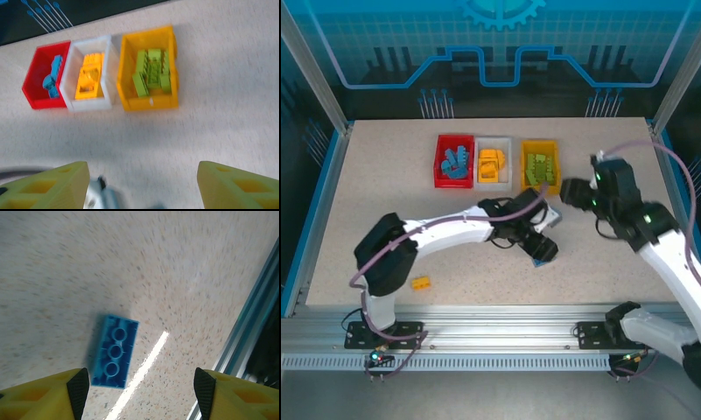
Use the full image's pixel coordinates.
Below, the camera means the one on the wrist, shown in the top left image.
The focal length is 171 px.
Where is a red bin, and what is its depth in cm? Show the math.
Position in the image: (30, 93)
Endpoints: (43, 108), (47, 45)
Size in pixels = √((47 - 43)² + (108 - 45)²) = 63 px
True size ≈ 18.1 cm
Depth = focal length · true size / size in pixels = 171 · 18.1 / 63 = 49.1 cm
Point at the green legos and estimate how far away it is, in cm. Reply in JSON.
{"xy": [151, 74], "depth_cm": 40.7}
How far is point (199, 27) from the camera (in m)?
0.442
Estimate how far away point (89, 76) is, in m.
0.420
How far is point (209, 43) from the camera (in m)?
0.415
